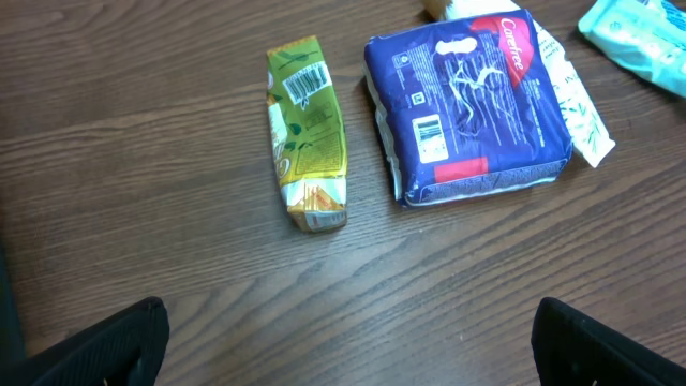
If the image is cropped to the columns between its left edge and the barcode located at (x=311, y=79)'s center, is the crinkled pale packet located at (x=592, y=140)'s center inside the crop? -> No
Would the teal packet located at (x=635, y=28) sit on the left once the photo is rotated through 180 degrees? -> Yes
Suppose the planner flips the frame vertically. Which side, right or left, holds the crinkled pale packet located at (x=592, y=140)? -> Right
If the teal packet located at (x=635, y=28) were packed so it is in the same image column as the barcode located at (x=311, y=79), would that mean pushing it right? -> No
